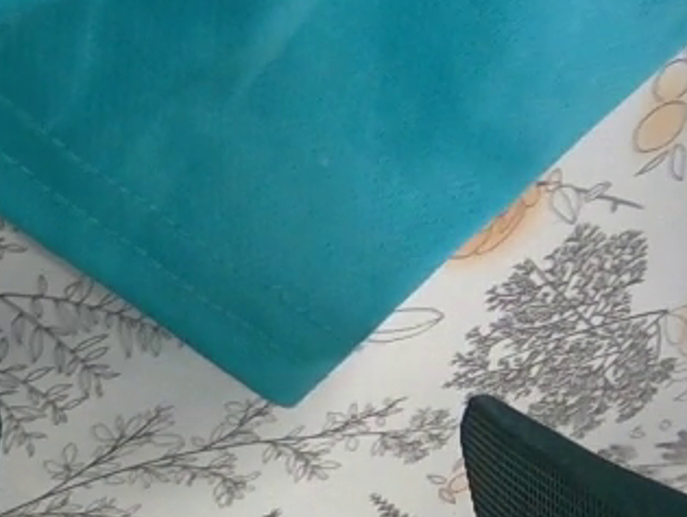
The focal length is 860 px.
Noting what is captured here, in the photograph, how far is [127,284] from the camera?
5.45 inches

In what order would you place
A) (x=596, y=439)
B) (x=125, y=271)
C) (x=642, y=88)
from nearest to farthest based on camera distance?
(x=125, y=271), (x=642, y=88), (x=596, y=439)

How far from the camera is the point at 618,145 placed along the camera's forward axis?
182mm

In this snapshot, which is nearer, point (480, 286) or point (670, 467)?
point (480, 286)

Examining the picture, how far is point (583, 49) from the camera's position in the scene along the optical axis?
150mm

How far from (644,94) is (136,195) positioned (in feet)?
0.339

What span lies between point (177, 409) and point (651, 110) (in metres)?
0.111

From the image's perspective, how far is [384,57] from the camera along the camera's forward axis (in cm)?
13.8

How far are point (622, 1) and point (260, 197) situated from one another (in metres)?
0.066

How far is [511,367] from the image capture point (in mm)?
209

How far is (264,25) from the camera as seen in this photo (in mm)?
125

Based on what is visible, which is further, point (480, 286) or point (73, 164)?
point (480, 286)

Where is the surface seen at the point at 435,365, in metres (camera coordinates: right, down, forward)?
(0.020, 0.024, 0.195)

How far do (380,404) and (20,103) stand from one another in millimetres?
109

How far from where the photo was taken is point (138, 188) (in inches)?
5.16

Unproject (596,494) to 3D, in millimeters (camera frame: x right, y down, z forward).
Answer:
(28, 27, 99)

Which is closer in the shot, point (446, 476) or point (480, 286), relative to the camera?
point (480, 286)

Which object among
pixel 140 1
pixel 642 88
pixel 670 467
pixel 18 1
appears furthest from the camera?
pixel 670 467

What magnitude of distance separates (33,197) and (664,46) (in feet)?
0.359

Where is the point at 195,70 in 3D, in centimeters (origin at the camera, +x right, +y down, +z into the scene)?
(-2.2, -2.7, 12.5)

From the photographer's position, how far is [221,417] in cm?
17.3

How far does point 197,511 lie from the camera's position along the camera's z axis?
18.6 cm
